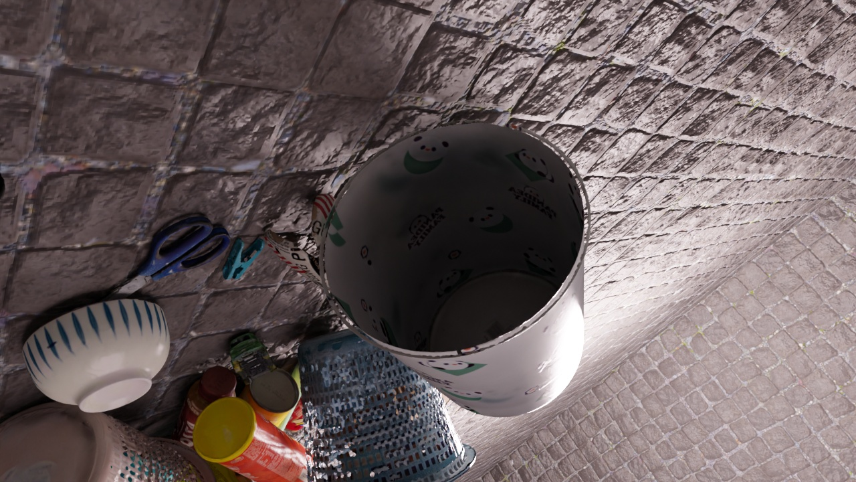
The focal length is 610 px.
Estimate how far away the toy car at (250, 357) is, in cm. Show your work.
Endpoints: (237, 335), (259, 374)
Real span ~ 5.3 cm
Span in the image = sqrt((259 - 237)**2 + (374 - 335)**2) = 45 px
Depth = focal length * real span / span in the image = 610 * 5.3 / 45 = 71.8 cm
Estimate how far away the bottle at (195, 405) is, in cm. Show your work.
Endpoints: (232, 370), (176, 438)
Real span ~ 11.0 cm
Span in the image = sqrt((232 - 176)**2 + (438 - 370)**2) = 88 px
Depth = focal length * real span / span in the image = 610 * 11.0 / 88 = 76.2 cm
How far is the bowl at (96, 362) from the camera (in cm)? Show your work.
Endpoints: (22, 351), (169, 351)
Real span ~ 13.0 cm
Span in the image = 169 - 22 = 147 px
Depth = focal length * real span / span in the image = 610 * 13.0 / 147 = 53.9 cm
